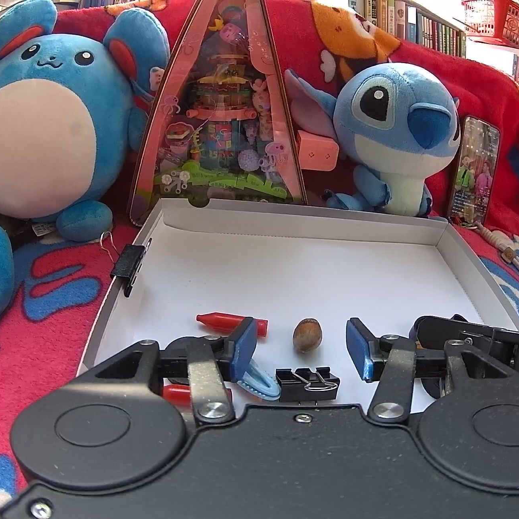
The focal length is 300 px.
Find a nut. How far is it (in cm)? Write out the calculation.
Pixel: (308, 334)
Edges: (307, 318), (307, 352)
Size in pixels = 352 - 318 = 34 px
Actual size ≈ 2.1 cm
Depth = focal length × actual size / size in pixels = 300 × 2.1 / 34 = 18.5 cm
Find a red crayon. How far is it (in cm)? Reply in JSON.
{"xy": [219, 321], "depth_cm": 17.8}
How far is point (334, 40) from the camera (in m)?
0.28
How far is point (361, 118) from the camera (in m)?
0.25
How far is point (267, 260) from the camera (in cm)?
24.8
